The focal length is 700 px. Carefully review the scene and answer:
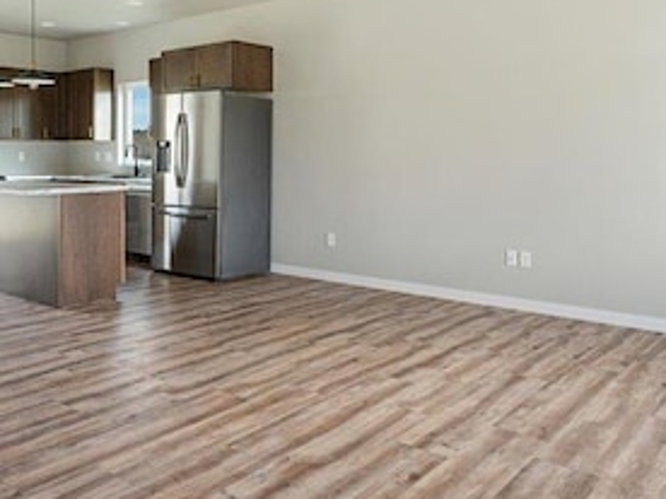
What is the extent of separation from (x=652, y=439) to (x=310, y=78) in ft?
14.6

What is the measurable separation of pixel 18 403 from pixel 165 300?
2560mm

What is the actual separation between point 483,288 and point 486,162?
1.02 meters

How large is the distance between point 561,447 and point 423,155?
3.38m

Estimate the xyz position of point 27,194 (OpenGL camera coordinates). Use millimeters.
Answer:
(-2460, 432, -5299)

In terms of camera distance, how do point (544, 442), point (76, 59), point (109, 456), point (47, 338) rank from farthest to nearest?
point (76, 59) > point (47, 338) > point (544, 442) > point (109, 456)

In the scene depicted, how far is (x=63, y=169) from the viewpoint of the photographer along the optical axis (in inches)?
362

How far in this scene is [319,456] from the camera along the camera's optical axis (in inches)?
119

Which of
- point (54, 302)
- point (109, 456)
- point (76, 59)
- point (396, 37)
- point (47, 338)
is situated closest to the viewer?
point (109, 456)

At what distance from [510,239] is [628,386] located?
1942mm

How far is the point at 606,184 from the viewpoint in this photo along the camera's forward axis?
18.1 ft

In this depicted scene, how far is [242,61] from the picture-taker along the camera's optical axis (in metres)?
6.75

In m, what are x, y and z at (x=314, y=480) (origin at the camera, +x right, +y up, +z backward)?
(-0.10, -0.85, -2.81)

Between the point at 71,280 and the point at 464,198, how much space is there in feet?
10.8

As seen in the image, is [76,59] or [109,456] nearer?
[109,456]

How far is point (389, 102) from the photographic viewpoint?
641 centimetres

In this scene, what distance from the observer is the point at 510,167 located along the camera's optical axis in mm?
5896

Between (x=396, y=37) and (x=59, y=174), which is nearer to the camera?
(x=396, y=37)

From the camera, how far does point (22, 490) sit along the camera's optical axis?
2512mm

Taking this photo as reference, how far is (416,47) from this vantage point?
6.19m

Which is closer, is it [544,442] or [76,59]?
[544,442]

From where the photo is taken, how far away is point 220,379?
387 cm

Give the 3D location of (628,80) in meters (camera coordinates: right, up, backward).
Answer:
(2.02, 1.22, -5.31)
